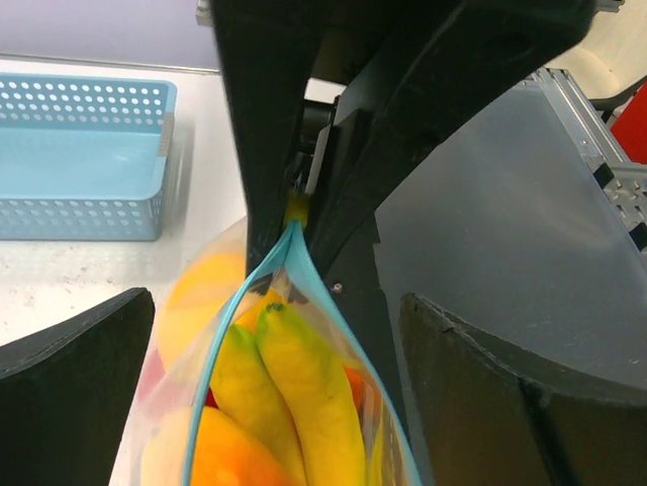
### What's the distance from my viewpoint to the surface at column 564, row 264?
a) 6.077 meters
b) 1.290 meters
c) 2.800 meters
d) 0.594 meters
d)

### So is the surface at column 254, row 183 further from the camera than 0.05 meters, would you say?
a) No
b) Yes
b)

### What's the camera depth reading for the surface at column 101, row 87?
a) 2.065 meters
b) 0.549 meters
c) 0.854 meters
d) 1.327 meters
b)

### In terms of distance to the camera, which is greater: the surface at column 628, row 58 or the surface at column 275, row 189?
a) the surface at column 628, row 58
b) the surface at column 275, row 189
a)

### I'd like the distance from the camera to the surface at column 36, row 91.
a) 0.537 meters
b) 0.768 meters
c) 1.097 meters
a)

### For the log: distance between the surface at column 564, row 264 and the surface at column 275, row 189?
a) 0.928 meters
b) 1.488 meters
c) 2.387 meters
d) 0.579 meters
d)

